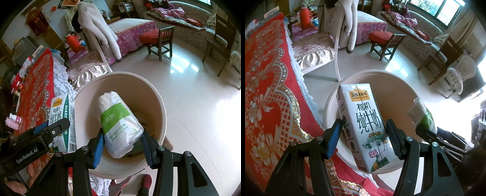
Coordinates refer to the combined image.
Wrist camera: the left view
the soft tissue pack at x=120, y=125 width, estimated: 4.2 cm.
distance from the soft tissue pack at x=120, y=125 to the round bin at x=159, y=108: 10.4 cm.
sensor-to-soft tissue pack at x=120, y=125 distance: 10.1 cm.
